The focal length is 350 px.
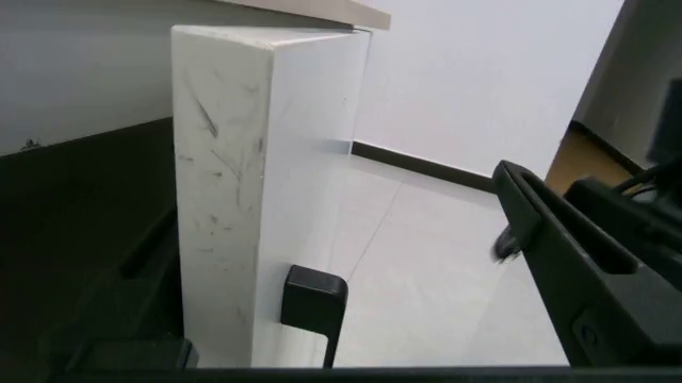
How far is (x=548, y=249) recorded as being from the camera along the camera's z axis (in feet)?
0.319

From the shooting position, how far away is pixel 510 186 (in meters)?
0.115

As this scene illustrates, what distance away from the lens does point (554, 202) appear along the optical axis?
0.334 feet

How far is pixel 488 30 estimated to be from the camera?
4.411 ft

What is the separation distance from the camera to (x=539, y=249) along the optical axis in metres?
0.102

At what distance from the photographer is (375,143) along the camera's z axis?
166.0 cm

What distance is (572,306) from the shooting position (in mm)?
87

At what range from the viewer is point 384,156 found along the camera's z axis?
1.674 metres

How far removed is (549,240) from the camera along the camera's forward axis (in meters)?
0.097
